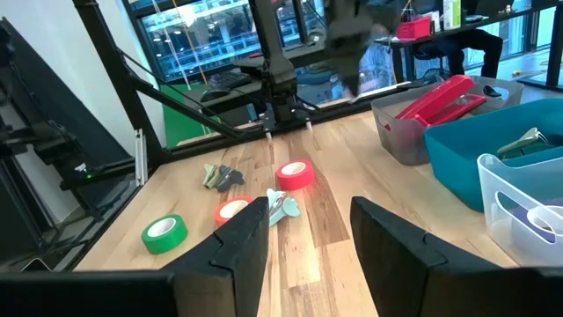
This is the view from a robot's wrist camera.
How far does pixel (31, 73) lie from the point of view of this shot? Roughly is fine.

Approx. 249 centimeters

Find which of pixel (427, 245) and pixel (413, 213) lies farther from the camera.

Pixel (413, 213)

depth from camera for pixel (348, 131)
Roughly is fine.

Approx. 65 centimeters

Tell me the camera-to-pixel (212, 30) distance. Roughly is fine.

Approx. 348 centimeters

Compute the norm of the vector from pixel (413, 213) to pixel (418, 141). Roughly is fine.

Approx. 13 centimeters

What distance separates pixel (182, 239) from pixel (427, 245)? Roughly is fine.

Approx. 41 centimeters

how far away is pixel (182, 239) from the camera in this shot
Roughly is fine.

Approx. 42 centimeters

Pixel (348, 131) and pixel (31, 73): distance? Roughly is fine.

Approx. 312 centimeters

